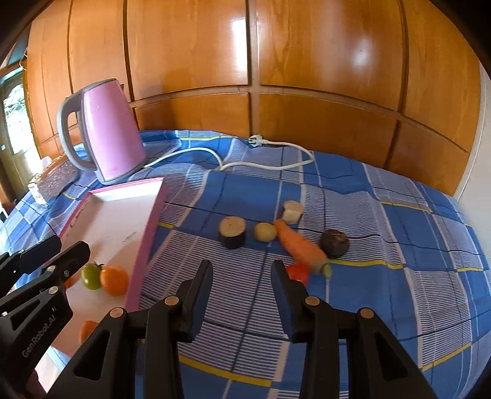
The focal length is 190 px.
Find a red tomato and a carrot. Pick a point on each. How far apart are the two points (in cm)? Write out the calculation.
Red tomato: at (297, 272), depth ≈ 18.9 cm
Carrot: at (304, 251), depth ≈ 20.6 cm
Gap in the image plane ≈ 2.3 cm
Depth gap = 20.6 - 18.9 = 1.7 cm
Straight-line distance = sqrt(gap in the image plane^2 + depth gap^2) = sqrt(2.3^2 + 1.7^2) = 2.9 cm
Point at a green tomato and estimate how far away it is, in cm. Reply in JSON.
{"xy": [91, 272], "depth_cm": 16.5}
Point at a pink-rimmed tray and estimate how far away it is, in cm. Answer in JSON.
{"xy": [116, 219], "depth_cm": 27.3}
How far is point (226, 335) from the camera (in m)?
0.15
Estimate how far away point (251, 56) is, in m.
0.33
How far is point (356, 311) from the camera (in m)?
0.16
